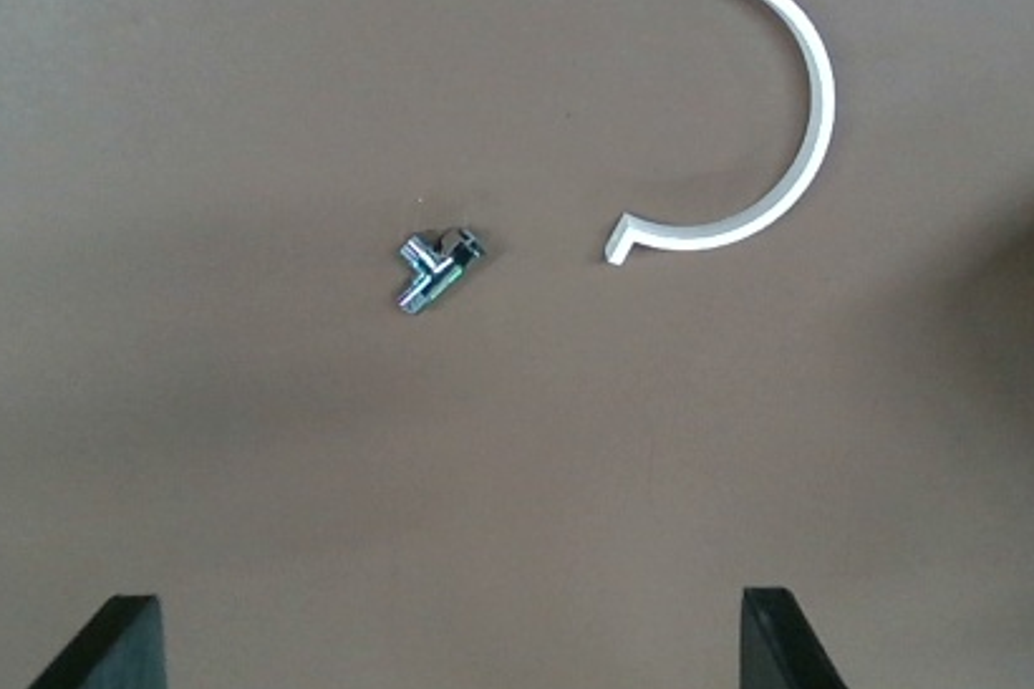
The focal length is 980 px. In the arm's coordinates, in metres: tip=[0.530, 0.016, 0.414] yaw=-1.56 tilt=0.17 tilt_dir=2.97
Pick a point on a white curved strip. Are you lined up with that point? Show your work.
White curved strip: at (631, 230)
Where the gripper would land: (523, 169)
Gap right in the image ≈ 0.063 m
Gap up in the image ≈ -0.034 m
Image right, in the arm's axes = (cos(yaw), sin(yaw)) = (cos(-1.56), sin(-1.56)) = (0.011, -1.000)
Image up, in the arm's axes = (-sin(yaw), cos(yaw)) = (1.000, 0.011)
Move = gap right × image right + gap up × image up = 0.063 × (0.011, -1.000) + (-0.034) × (1.000, 0.011) = (-0.033, -0.063) m
Goal = tip + move = (0.530, 0.016) + (-0.033, -0.063) = (0.497, -0.047) m
Length of the move = √((-0.033)² + (-0.063)²) = 0.071 m
Lined up (within 0.02 m)? 0.071 ≥ 0.02, so no
